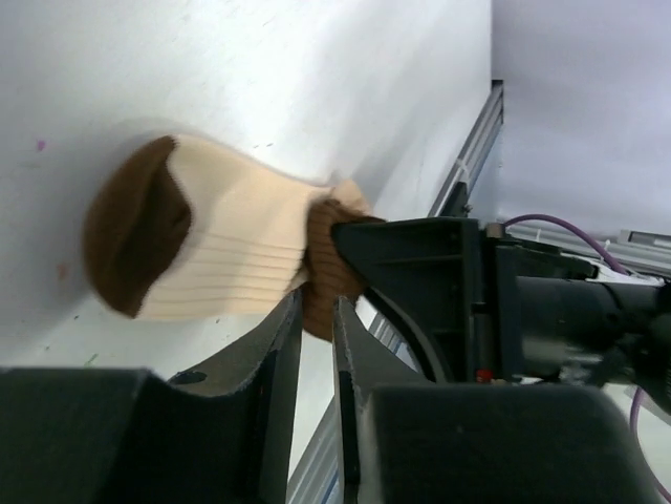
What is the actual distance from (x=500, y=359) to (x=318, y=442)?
20.1cm

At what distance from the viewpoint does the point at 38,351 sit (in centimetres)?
13.8

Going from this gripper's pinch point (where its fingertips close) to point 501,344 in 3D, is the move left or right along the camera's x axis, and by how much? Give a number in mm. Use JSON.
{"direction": "right", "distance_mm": 86}

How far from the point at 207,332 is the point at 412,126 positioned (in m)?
0.25

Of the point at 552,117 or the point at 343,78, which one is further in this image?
the point at 552,117

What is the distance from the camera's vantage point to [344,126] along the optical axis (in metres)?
0.27

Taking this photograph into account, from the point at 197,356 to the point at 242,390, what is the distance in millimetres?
151

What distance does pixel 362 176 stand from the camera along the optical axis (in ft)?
0.99

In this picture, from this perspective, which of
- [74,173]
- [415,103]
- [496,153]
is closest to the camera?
[74,173]

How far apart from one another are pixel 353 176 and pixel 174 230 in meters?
0.16

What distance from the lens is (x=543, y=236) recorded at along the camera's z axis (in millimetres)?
746

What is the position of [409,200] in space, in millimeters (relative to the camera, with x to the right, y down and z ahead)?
(72, -52, 389)

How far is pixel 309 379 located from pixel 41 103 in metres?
0.24

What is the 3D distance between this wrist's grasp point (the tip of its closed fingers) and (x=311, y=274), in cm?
9.8

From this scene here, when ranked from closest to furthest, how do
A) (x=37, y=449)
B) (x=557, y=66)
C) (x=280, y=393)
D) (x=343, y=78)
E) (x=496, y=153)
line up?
(x=37, y=449) < (x=280, y=393) < (x=343, y=78) < (x=557, y=66) < (x=496, y=153)

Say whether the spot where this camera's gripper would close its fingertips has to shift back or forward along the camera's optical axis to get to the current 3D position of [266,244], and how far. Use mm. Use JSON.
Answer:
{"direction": "forward", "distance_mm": 73}

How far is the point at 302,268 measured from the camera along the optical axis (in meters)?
0.25

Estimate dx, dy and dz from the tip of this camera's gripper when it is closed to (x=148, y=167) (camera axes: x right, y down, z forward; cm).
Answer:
(-6.2, -5.0, 0.0)

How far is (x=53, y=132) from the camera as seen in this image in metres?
0.13

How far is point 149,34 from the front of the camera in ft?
0.47

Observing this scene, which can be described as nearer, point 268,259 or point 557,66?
point 268,259

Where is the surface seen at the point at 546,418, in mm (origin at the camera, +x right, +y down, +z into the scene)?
(17, 13, 32)

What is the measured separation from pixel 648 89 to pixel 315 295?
0.53 metres

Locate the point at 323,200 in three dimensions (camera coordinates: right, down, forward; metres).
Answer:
(-0.007, -0.034, 0.256)

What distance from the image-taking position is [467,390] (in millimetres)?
34

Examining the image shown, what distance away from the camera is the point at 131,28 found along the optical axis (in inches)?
5.48

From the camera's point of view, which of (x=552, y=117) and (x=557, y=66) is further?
(x=552, y=117)
